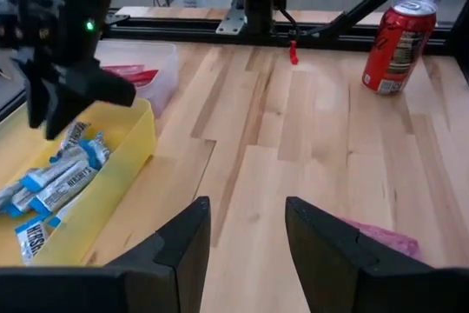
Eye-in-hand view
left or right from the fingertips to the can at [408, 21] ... right
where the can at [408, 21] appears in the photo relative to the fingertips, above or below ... above
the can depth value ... 35.9 centimeters
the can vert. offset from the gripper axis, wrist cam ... up 10.0 centimeters
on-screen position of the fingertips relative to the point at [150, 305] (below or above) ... above
